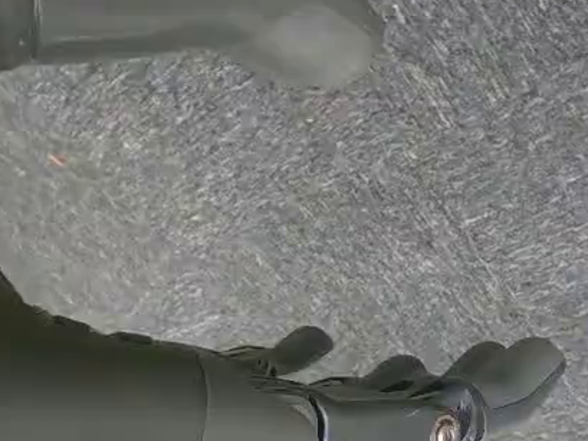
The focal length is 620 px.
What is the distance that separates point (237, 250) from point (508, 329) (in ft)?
1.421

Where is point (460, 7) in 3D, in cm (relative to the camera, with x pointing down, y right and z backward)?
(-21.8, 17.2, -63.9)

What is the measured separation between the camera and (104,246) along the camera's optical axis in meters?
1.147

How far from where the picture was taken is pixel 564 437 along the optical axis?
92.7 centimetres

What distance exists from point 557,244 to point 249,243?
1.518 feet

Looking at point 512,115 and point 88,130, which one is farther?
point 88,130

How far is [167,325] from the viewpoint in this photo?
1.207 m

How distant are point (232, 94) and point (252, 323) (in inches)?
17.03

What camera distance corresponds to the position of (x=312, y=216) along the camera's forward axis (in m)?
0.895

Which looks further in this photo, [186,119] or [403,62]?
[186,119]

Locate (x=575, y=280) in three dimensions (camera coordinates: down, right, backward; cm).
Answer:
(7.7, 36.3, -75.6)

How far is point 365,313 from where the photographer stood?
96.2 centimetres

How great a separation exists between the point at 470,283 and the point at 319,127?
0.294 metres

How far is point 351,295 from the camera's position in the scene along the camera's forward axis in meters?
0.952

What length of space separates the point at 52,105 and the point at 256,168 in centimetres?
33.4

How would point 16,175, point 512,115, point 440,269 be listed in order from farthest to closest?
point 16,175 → point 440,269 → point 512,115

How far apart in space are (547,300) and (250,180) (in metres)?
0.443

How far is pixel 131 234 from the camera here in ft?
3.597

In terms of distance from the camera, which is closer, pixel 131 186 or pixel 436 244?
pixel 436 244

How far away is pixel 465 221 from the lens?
2.568 feet

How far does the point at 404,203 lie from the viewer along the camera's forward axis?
810 mm

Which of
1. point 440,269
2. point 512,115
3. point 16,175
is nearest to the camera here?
point 512,115

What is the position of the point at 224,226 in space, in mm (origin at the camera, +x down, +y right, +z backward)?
(11, -101, -984)
